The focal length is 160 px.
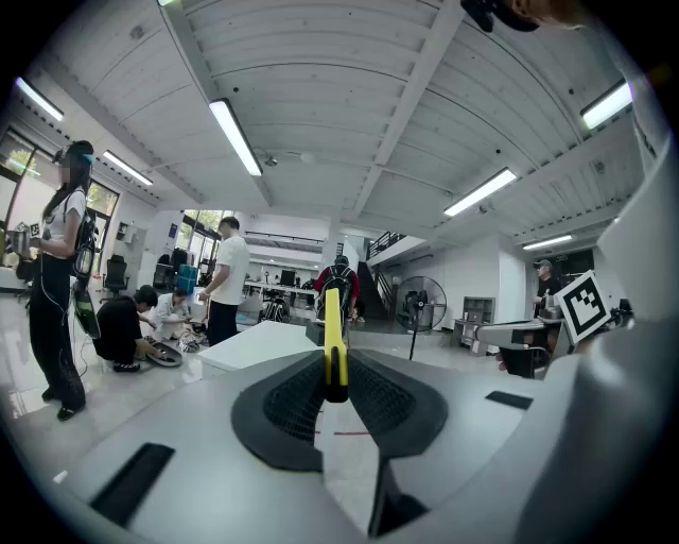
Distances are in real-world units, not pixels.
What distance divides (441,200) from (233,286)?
339.7 centimetres

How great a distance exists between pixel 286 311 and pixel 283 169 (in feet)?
7.43

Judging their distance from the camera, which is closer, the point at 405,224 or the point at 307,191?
the point at 307,191

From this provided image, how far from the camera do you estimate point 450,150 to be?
4.531ft

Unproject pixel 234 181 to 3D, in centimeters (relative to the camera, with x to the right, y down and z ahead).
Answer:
(-196.2, -182.4, 258.7)

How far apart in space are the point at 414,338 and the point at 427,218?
254.6cm

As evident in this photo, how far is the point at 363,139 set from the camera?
157.4 centimetres

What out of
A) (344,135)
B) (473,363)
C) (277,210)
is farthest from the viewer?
(277,210)

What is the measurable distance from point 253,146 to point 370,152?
1.63m

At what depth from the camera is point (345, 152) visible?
1827mm

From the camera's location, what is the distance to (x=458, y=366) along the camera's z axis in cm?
217.3

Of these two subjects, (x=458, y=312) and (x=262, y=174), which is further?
(x=458, y=312)

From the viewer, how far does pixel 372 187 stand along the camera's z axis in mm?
2259

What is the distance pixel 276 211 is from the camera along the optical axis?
3.35m

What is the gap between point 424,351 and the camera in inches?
119.03

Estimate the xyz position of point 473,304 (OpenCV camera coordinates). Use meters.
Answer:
(3.404, 0.752, 3.167)

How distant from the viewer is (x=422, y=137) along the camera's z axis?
134.3 cm
